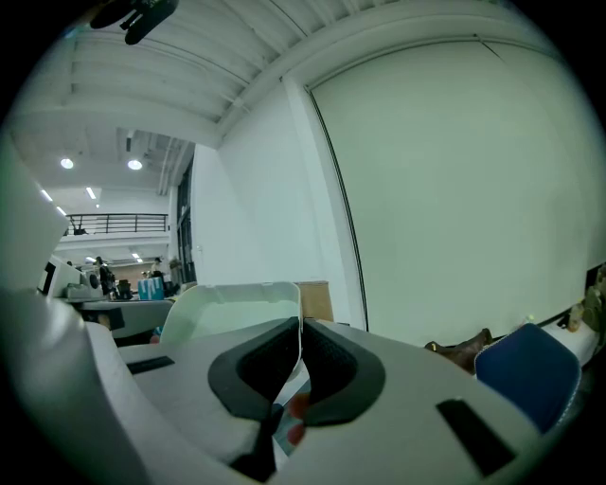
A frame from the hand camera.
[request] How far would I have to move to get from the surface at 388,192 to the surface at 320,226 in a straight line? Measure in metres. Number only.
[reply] 0.427
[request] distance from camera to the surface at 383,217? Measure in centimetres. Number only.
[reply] 70.9
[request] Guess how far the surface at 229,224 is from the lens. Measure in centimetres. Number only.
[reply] 127.2
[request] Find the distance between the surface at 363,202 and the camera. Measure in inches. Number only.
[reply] 30.3
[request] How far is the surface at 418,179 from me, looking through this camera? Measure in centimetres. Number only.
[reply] 59.0
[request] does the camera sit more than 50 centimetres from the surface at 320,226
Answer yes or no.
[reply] Yes
